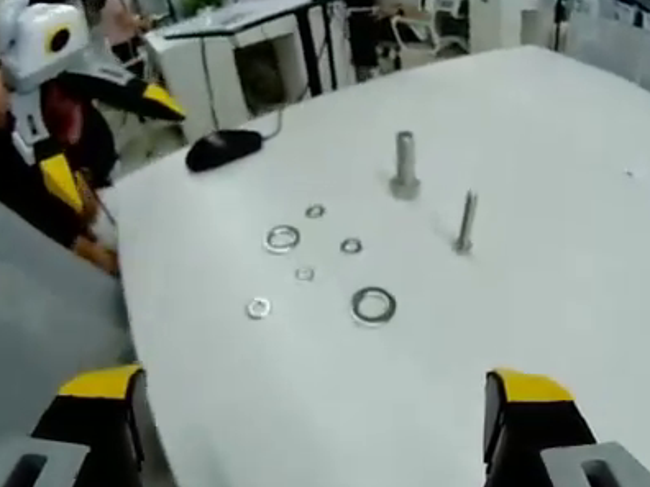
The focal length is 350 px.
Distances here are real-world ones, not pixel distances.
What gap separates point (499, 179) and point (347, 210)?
180 millimetres

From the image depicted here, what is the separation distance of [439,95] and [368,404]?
0.510m

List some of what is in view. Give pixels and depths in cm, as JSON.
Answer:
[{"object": "washers", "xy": [373, 304], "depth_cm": 26.4}, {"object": "black mouse", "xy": [224, 150], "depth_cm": 43.5}]

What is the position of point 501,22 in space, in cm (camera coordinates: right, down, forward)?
(153.2, -181.9, 222.4)

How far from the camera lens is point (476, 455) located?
0.171 m

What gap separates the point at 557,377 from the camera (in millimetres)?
194

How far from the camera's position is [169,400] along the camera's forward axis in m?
0.220

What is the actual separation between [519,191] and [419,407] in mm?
259

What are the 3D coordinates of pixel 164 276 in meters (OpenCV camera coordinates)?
(-0.153, 0.033, 0.311)

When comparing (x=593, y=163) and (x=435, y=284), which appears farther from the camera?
(x=593, y=163)

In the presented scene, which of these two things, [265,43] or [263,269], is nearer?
[263,269]

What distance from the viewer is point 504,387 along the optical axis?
91 millimetres

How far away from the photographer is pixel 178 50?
1.516 m

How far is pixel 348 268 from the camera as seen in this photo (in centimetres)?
29.3

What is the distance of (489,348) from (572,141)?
1.228 feet

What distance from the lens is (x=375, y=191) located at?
1.198ft

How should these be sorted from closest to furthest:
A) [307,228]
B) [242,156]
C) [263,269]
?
1. [263,269]
2. [307,228]
3. [242,156]

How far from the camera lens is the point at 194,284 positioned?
11.80 inches
